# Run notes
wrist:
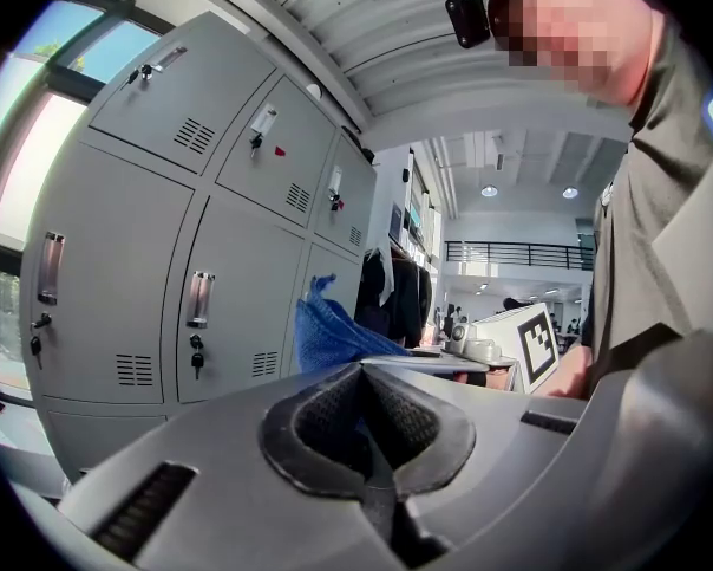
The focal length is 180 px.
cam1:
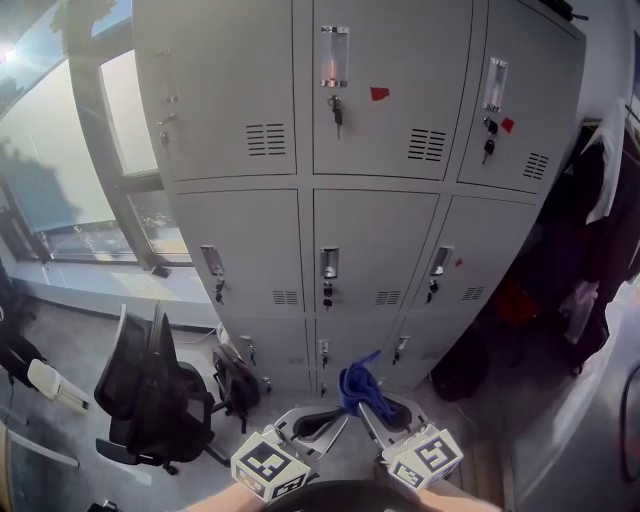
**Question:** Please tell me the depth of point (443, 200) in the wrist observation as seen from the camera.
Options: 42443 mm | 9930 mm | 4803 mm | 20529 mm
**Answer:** 4803 mm

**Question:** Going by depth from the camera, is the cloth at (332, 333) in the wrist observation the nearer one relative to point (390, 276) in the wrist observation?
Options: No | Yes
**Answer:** Yes

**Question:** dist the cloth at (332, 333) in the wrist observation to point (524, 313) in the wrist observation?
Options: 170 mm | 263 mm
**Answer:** 170 mm

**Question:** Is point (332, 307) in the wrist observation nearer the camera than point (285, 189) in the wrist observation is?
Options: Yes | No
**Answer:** Yes

